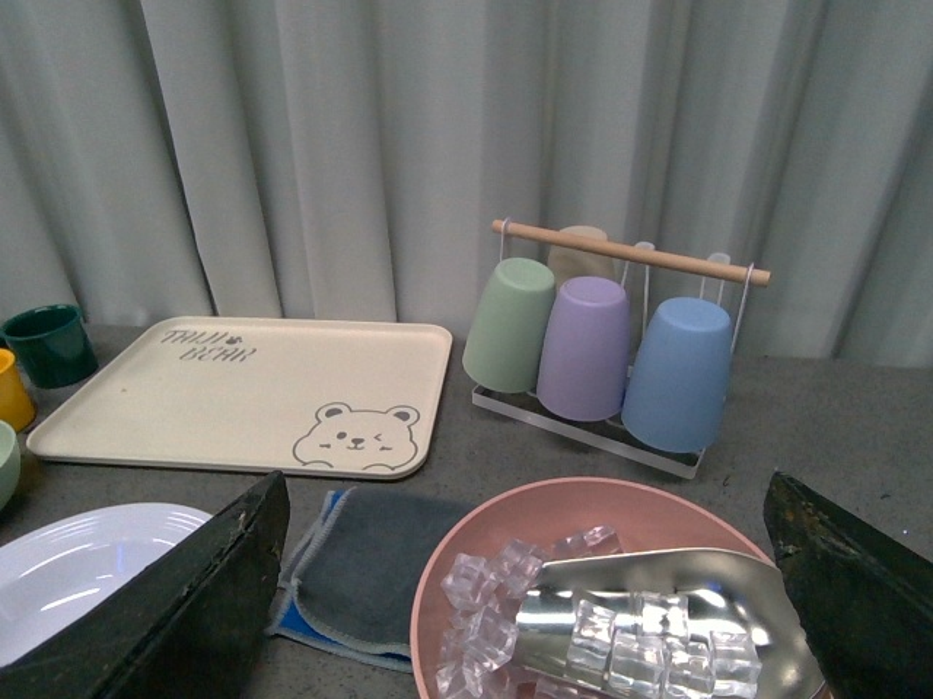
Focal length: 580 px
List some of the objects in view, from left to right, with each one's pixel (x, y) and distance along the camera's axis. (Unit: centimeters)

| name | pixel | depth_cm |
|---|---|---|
| light green cup | [9, 447] | 47.3 |
| yellow cup | [18, 409] | 56.9 |
| dark green cup | [51, 344] | 61.4 |
| white plate | [53, 575] | 40.2 |
| cream bear tray | [312, 398] | 61.3 |
| dark gray cloth | [350, 586] | 40.2 |
| clear ice cube | [470, 584] | 32.9 |
| clear ice cube | [490, 638] | 30.8 |
| light green cup | [503, 347] | 51.1 |
| clear ice cube | [516, 567] | 33.6 |
| purple cup | [583, 366] | 46.8 |
| clear ice cube | [591, 641] | 28.6 |
| clear ice cube | [601, 539] | 35.7 |
| cup drying rack | [611, 436] | 53.4 |
| clear ice cube | [637, 664] | 27.3 |
| pink bowl | [643, 517] | 36.5 |
| blue cup | [674, 402] | 43.7 |

